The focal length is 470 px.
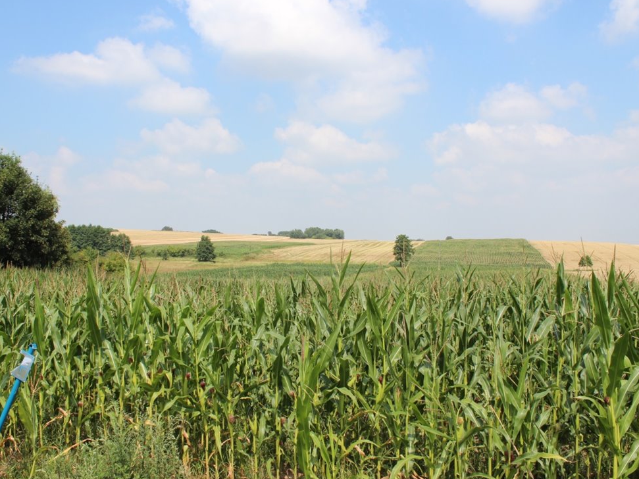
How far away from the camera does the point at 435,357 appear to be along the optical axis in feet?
12.4

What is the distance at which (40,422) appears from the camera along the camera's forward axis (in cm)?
441

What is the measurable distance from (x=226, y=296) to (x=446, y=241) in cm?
6365

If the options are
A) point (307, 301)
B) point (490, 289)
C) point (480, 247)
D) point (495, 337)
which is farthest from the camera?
point (480, 247)

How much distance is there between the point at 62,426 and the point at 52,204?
36.1 m

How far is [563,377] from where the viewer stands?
416 cm

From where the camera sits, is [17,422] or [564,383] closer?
[564,383]

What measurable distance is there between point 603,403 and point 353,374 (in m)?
1.86

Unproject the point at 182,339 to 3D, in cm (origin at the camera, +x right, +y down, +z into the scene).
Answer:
(-129, 94, 441)

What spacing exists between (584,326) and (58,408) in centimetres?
514

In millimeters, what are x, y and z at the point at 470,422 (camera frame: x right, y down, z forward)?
(1208, 1473, 3844)

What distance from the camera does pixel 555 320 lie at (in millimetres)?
4330

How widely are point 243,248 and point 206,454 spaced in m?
63.6

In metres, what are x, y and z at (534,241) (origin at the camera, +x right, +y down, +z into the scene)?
(26.40, 0.30, 59.25)

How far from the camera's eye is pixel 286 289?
19.4 feet

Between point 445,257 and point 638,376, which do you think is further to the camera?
point 445,257

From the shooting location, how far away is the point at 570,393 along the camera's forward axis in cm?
381

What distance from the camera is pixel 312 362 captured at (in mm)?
3822

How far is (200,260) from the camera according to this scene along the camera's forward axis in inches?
2037

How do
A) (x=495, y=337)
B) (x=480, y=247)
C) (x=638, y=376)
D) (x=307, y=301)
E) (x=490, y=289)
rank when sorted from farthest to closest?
(x=480, y=247) > (x=490, y=289) > (x=307, y=301) > (x=495, y=337) > (x=638, y=376)

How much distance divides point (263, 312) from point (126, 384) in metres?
1.61

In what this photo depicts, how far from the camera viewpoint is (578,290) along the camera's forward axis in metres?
4.91

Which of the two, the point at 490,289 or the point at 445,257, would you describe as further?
the point at 445,257
